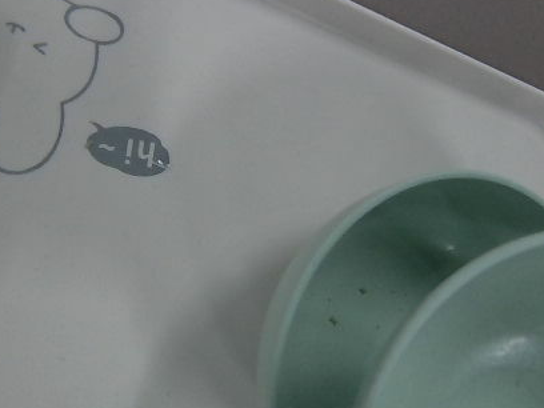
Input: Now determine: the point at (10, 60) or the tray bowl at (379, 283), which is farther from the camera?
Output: That's the tray bowl at (379, 283).
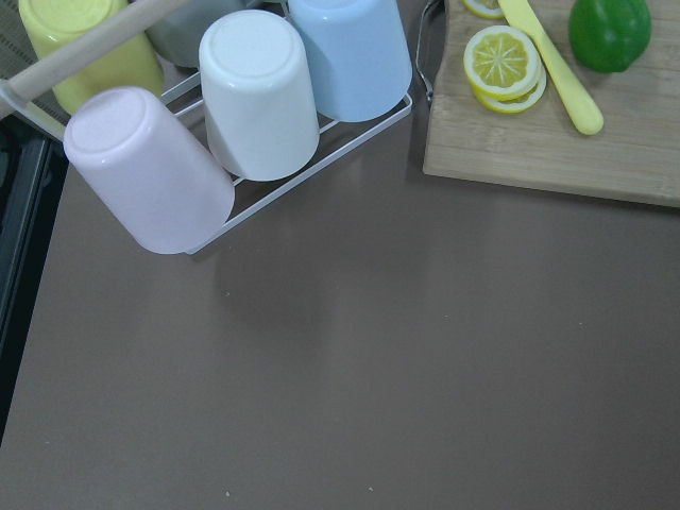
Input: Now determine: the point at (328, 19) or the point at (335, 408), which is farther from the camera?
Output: That's the point at (335, 408).
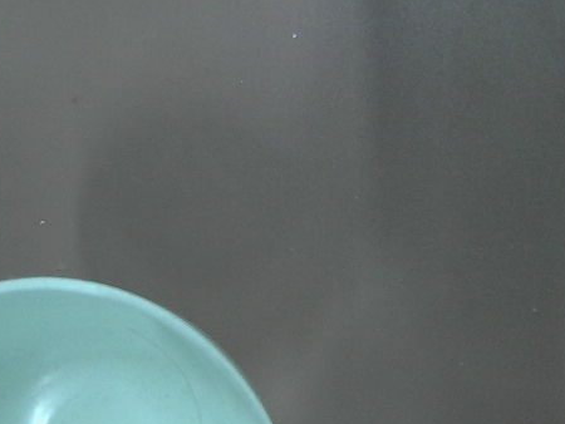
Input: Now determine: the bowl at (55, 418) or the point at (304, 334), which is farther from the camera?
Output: That's the point at (304, 334).
